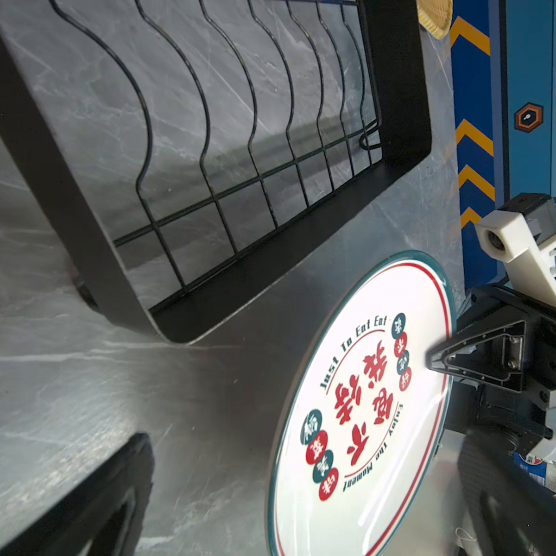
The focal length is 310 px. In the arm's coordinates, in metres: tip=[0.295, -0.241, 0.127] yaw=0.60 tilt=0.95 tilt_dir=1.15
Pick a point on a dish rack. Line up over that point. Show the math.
Dish rack: pixel (68, 201)
Going straight down, the gripper lands at: (149, 370)
Gap right in the image ≈ -0.046 m
Gap up in the image ≈ 0.070 m
Image right, in the arm's axes = (cos(yaw), sin(yaw)) = (cos(0.60), sin(0.60)) = (0.825, 0.565)
Image up, in the arm's axes = (-sin(yaw), cos(yaw)) = (-0.565, 0.825)
Move = gap right × image right + gap up × image up = -0.046 × (0.825, 0.565) + 0.070 × (-0.565, 0.825) = (-0.077, 0.032) m
New position = tip + move = (0.295, -0.241) + (-0.077, 0.032) = (0.218, -0.209) m
Length of the move = √((-0.077)² + 0.032²) = 0.083 m
Lined up before the move (within 0.02 m)? 0.083 ≥ 0.02, so no
